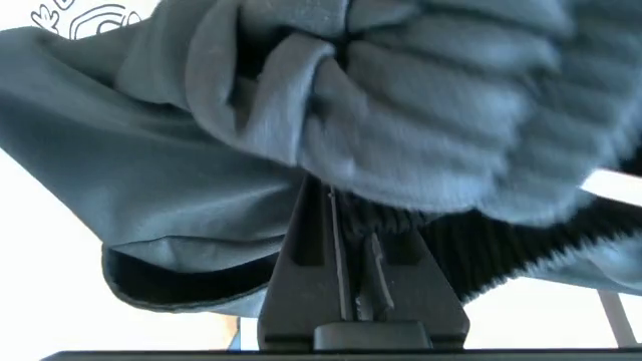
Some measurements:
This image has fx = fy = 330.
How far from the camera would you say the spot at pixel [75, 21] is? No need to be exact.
426 millimeters
